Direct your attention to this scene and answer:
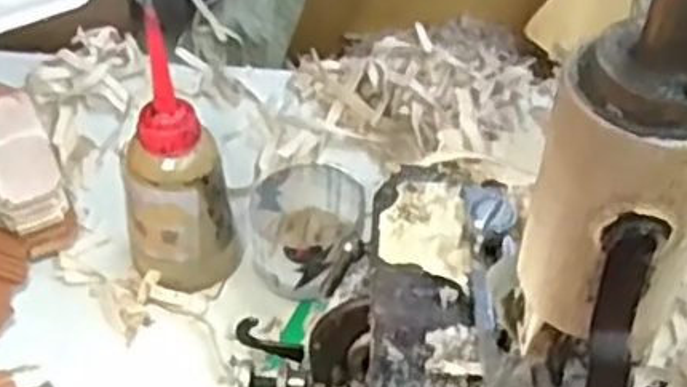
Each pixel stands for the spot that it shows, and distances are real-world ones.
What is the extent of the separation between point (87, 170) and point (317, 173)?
0.561ft

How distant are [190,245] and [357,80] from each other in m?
0.20

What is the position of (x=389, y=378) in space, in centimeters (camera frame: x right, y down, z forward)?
(1.9, 7.5, 38.9)

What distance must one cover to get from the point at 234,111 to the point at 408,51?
0.13 meters

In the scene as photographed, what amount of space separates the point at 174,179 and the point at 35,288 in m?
0.13

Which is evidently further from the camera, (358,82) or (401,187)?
(358,82)

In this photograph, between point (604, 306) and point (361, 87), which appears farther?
point (361, 87)

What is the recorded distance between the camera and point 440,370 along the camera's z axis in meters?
0.39

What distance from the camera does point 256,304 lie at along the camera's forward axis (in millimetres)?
574

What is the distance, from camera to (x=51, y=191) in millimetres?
560

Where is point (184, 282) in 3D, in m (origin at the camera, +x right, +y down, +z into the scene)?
(-0.096, 0.053, 0.571)

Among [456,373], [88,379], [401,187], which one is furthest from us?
[88,379]

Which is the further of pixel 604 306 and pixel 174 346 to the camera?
pixel 174 346

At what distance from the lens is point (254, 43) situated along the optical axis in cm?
100.5

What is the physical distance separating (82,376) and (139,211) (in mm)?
101

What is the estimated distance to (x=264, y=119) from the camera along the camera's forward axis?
2.197 feet

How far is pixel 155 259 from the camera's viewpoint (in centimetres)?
55.7

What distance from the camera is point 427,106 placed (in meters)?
0.65

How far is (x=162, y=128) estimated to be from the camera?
1.675 feet

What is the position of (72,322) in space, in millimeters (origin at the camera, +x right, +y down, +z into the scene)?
(-162, 77, 565)

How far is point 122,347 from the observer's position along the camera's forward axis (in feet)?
1.82

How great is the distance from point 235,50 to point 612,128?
30.85 inches

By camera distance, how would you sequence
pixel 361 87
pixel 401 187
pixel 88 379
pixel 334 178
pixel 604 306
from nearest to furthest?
pixel 604 306 < pixel 401 187 < pixel 88 379 < pixel 334 178 < pixel 361 87
